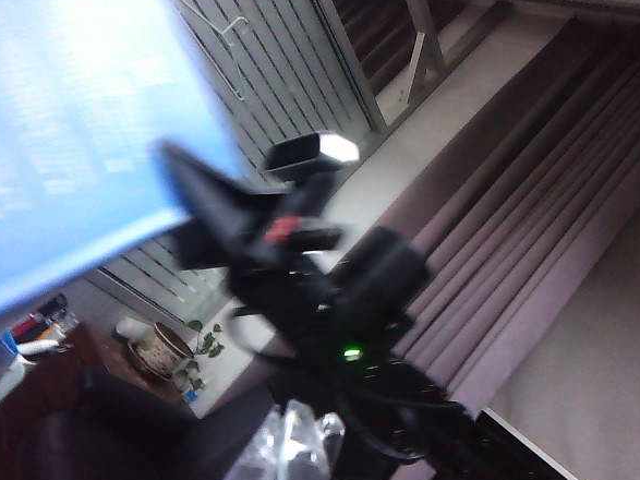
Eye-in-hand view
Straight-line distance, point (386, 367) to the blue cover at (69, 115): 0.26 m.
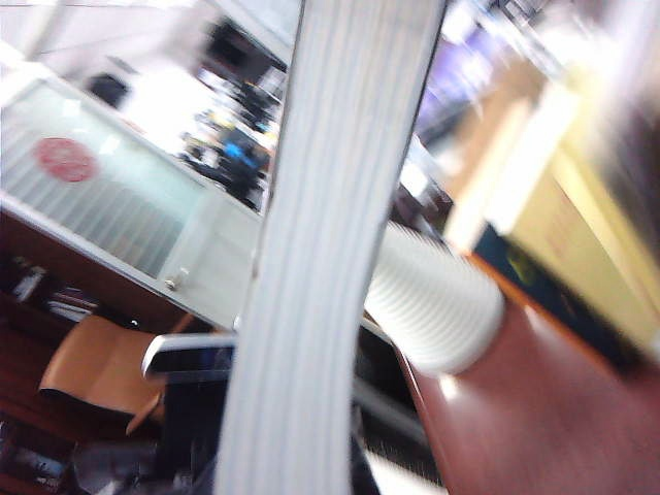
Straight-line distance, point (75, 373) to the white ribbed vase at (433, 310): 2.29 m.
